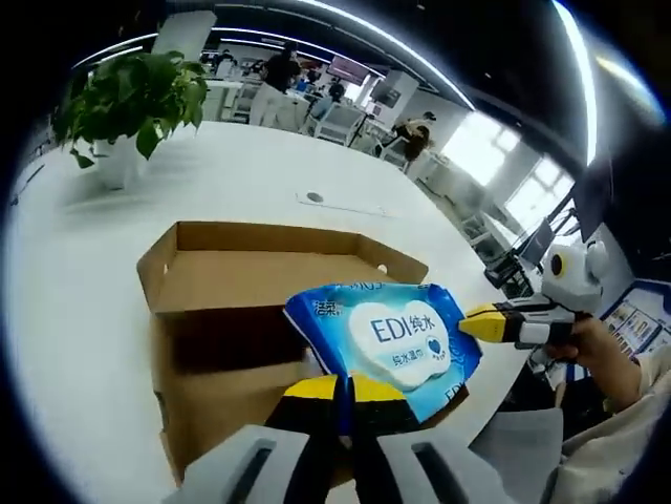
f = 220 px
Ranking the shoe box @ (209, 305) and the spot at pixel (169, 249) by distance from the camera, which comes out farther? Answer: spot at pixel (169, 249)
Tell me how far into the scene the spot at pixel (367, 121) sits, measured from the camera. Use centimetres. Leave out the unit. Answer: 304.0
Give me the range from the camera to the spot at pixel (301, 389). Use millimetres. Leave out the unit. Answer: 91
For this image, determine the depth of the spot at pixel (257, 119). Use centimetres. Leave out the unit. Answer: 196.9
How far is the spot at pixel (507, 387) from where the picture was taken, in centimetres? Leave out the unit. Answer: 37.2
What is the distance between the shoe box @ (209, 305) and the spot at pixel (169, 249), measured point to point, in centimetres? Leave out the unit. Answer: 11.0
